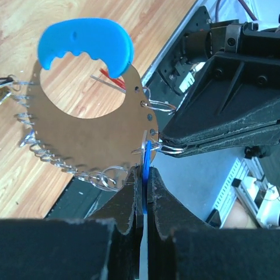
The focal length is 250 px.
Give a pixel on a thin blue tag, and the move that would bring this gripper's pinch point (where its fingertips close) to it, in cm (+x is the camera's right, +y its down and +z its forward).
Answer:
(146, 164), offset (0.0, -0.6, -2.0)

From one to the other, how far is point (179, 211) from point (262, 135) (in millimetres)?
99

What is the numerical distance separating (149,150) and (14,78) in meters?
0.275

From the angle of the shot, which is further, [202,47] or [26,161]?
[202,47]

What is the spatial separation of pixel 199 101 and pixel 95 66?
0.285 m

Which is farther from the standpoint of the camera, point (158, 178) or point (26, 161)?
point (26, 161)

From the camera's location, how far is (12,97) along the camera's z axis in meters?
0.329

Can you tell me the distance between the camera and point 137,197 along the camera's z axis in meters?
0.097

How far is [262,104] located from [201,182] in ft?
1.856

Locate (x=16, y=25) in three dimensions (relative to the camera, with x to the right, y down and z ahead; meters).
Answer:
(-0.158, -0.145, 0.324)

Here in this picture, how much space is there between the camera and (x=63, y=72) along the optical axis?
378 mm

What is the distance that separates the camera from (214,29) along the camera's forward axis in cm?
47.7

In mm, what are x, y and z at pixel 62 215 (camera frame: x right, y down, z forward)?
(-127, 124, 416)

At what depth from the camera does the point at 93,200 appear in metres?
0.450

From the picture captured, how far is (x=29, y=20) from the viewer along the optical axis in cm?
33.3

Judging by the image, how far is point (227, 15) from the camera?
624mm

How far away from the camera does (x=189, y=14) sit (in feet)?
1.755

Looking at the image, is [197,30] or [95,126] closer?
[95,126]

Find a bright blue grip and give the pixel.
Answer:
[84,40]
